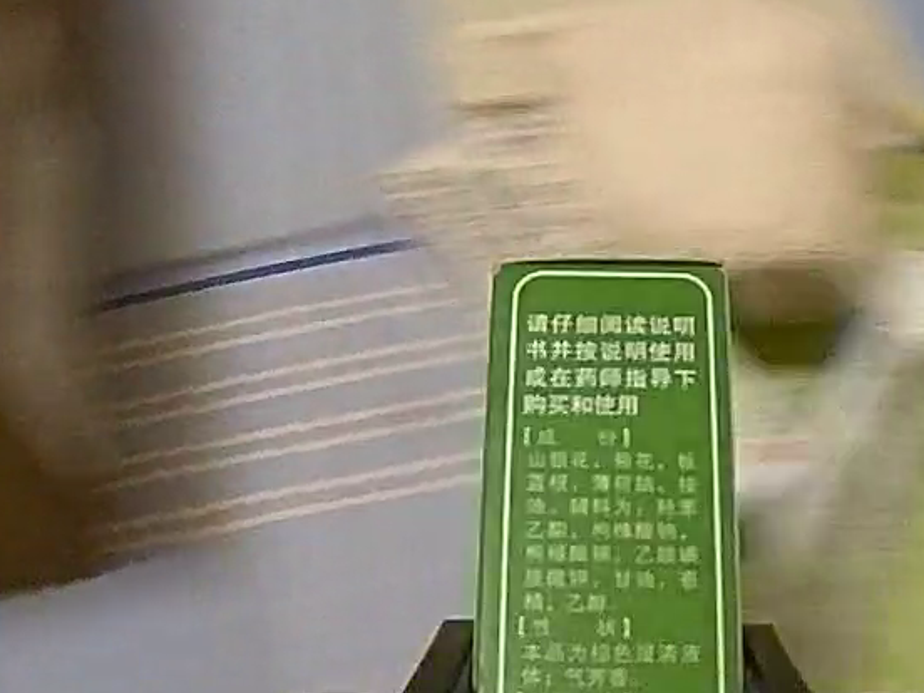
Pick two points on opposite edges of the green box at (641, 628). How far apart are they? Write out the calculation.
True size: about 2.8 cm
Edges: (477, 628), (739, 628)
Size in the image = 739 - 477 = 262 px
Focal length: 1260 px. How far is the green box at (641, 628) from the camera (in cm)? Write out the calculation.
Depth = focal length * true size / size in the image = 1260 * 2.8 / 262 = 13.5 cm
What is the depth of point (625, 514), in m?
0.141
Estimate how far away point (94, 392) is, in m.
0.304
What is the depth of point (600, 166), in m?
0.290
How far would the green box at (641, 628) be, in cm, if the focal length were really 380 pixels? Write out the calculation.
Depth = focal length * true size / size in the image = 380 * 2.8 / 262 = 4.1 cm
